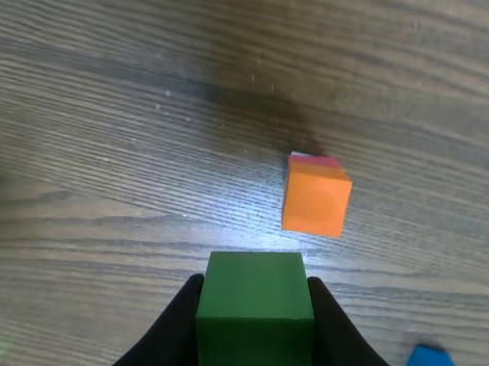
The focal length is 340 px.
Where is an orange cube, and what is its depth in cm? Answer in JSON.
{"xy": [315, 203], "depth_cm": 16.0}
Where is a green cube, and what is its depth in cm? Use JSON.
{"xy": [254, 283], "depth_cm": 8.6}
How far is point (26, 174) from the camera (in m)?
0.23
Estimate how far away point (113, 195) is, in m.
0.23
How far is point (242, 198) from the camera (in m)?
0.23
